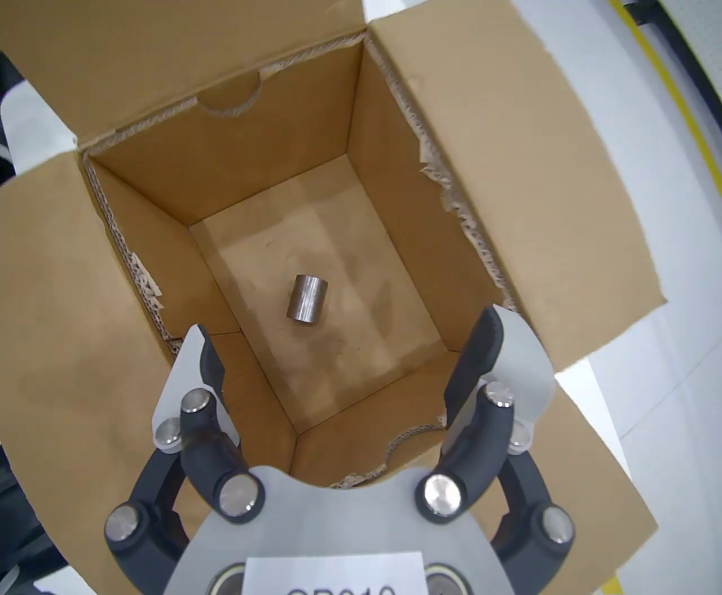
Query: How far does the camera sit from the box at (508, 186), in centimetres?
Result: 19.6 cm
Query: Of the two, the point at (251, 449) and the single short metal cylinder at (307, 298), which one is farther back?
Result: the single short metal cylinder at (307, 298)
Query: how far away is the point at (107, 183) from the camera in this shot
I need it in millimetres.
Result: 186 mm
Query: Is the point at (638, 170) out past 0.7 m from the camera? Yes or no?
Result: yes
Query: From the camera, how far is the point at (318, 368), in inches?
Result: 12.9 in
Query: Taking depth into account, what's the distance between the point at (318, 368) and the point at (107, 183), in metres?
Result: 0.257 m
